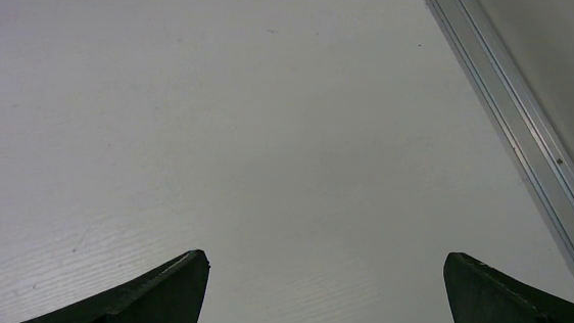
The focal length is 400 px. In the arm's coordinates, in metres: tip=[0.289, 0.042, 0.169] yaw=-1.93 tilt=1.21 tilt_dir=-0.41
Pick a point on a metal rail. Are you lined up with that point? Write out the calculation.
Metal rail: pixel (531, 135)
Going straight down, the gripper lands at: (295, 308)
Error right in the image ≈ 0.236 m
Error up in the image ≈ 0.175 m
Image right, in the arm's axes = (cos(yaw), sin(yaw)) = (cos(-1.93), sin(-1.93)) = (-0.352, -0.936)
Image up, in the arm's axes = (-sin(yaw), cos(yaw)) = (0.936, -0.352)
Move = error right · image right + error up · image up = 0.236 · (-0.352, -0.936) + 0.175 · (0.936, -0.352) = (0.081, -0.282) m
Target = tip + move = (0.289, 0.042) + (0.081, -0.282) = (0.370, -0.240) m
Length of the move = √(0.081² + (-0.282)²) = 0.293 m
Lined up (within 0.02 m)? 0.293 ≥ 0.02, so no
